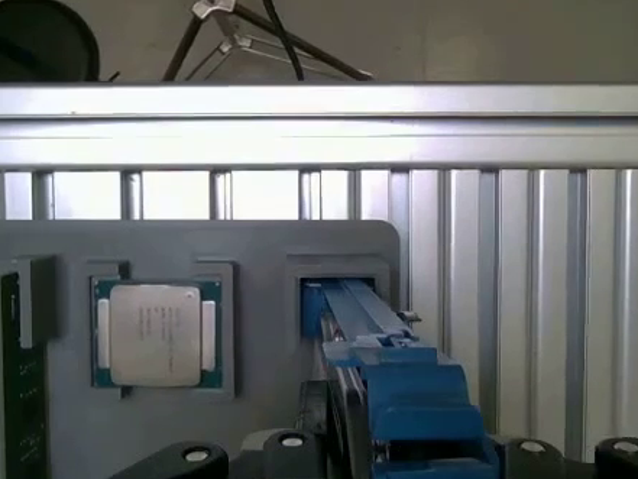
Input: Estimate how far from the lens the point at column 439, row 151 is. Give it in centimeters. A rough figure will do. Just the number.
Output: 27
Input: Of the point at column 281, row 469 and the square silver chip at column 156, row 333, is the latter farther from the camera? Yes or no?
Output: Yes
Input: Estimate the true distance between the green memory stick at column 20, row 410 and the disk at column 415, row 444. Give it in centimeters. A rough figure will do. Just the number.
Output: 19
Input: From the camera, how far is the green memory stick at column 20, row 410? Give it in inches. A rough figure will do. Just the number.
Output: 9
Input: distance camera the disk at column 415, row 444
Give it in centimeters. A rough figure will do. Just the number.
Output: 11
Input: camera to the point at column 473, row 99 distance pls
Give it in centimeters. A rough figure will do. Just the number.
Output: 27
